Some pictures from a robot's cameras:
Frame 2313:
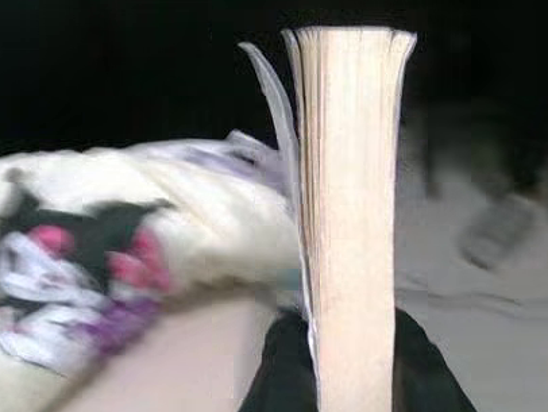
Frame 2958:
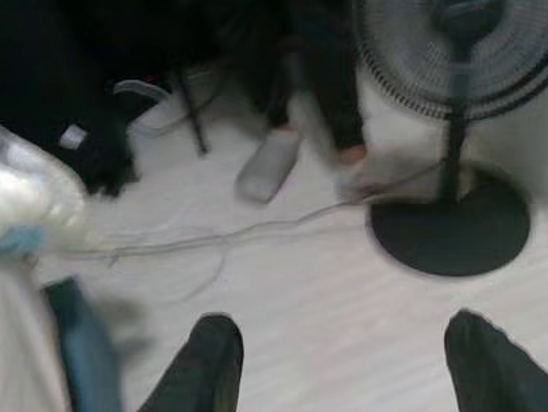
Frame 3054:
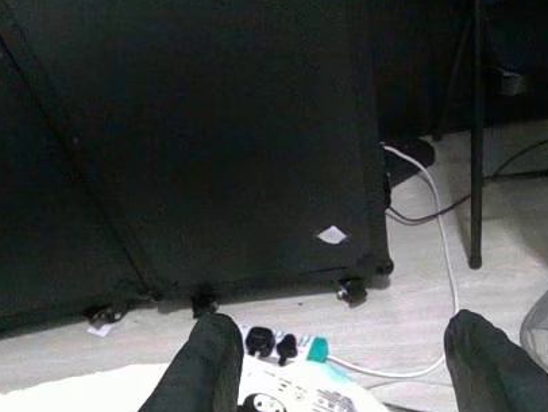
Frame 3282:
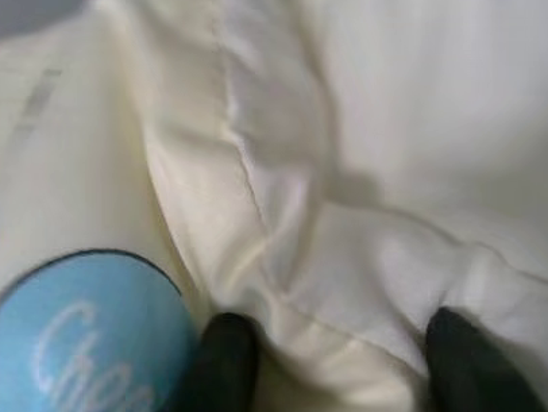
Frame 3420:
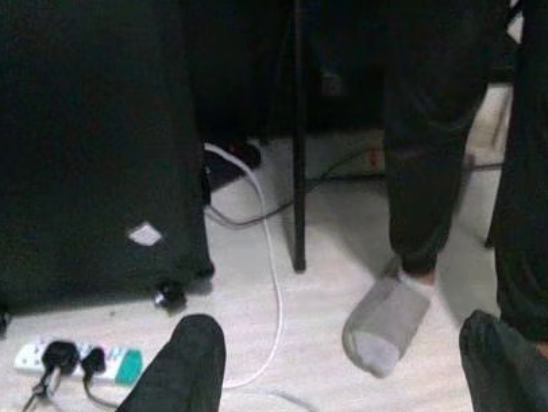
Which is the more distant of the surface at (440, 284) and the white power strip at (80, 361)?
The surface at (440, 284).
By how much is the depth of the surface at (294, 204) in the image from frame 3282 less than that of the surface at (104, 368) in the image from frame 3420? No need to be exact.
720mm.
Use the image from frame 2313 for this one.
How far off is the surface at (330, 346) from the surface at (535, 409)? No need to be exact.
933mm.
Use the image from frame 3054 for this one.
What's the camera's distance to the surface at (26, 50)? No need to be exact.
680mm.
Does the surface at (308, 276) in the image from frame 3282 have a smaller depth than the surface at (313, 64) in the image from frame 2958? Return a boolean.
True
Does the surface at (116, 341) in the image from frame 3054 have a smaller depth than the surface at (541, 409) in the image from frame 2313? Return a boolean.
False
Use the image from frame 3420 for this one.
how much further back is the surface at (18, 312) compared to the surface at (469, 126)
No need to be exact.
212mm.
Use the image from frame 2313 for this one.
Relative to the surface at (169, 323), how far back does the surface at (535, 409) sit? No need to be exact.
316mm.
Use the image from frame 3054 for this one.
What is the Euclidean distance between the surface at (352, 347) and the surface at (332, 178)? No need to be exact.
306mm.
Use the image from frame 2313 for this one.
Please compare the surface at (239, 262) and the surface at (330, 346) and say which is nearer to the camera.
The surface at (330, 346).
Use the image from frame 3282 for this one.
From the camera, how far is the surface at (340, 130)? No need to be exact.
122mm.
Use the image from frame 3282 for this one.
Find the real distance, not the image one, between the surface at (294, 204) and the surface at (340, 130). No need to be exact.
27mm.
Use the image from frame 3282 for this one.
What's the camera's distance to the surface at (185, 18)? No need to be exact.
145mm.
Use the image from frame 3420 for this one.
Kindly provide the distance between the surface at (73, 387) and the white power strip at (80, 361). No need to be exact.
39mm.
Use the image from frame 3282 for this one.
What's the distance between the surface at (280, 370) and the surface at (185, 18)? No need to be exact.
94mm.
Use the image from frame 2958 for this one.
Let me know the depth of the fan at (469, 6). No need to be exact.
788mm.
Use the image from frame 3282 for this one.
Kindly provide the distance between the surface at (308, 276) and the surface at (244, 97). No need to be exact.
44mm.
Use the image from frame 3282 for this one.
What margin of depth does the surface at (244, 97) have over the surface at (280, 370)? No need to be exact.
27mm.
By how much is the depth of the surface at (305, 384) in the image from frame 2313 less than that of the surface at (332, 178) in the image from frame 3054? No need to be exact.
726mm.
